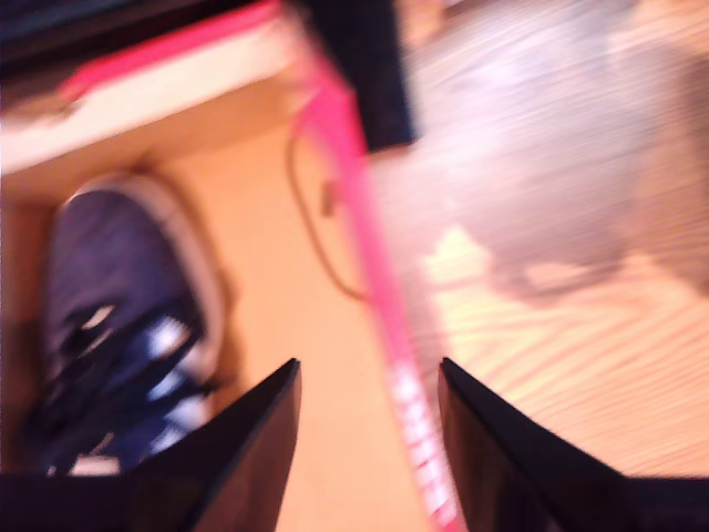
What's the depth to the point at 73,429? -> It's about 25.5 cm away.
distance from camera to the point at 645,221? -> The point at 645,221 sits about 26.8 cm away.
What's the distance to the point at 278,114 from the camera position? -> I'd estimate 26.9 cm.
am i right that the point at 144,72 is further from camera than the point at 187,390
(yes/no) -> no
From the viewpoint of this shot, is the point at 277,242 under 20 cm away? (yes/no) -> no
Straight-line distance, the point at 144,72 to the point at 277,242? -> They're about 12.2 cm apart.
